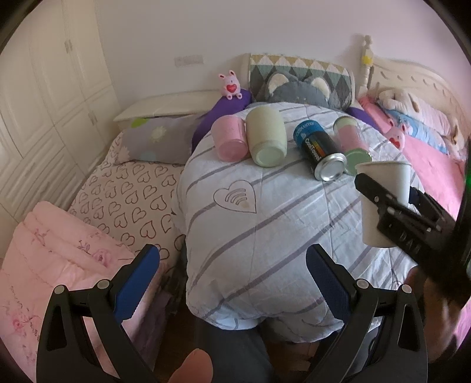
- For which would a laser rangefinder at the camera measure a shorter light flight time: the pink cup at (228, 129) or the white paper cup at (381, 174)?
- The white paper cup.
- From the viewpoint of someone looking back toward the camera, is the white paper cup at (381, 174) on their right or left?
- Left.
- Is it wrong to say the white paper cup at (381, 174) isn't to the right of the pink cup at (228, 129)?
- Yes.
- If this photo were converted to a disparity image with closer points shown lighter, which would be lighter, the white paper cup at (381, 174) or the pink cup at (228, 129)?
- The white paper cup.
